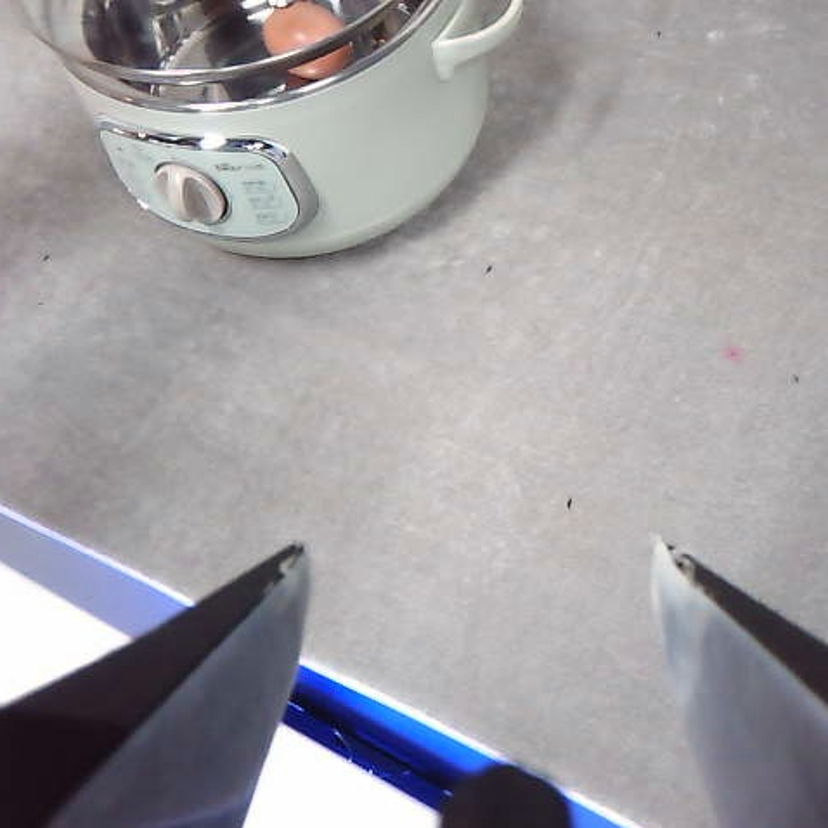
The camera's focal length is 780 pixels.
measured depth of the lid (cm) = 45.7
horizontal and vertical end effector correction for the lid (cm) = 19.8 to the left / 10.3 up
